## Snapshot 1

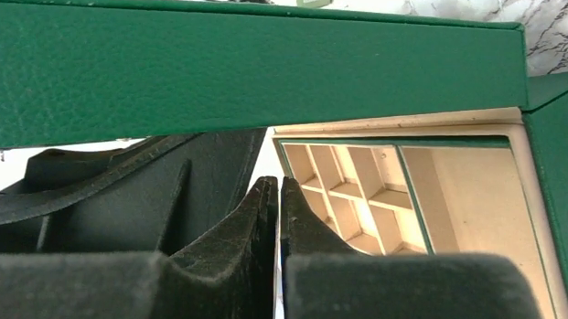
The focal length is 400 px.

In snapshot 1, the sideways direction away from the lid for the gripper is right.
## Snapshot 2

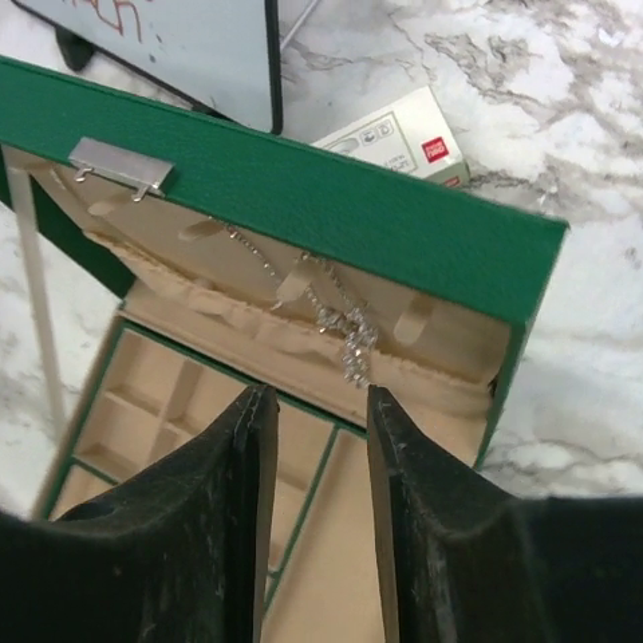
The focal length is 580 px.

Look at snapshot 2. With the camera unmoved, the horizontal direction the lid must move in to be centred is left.
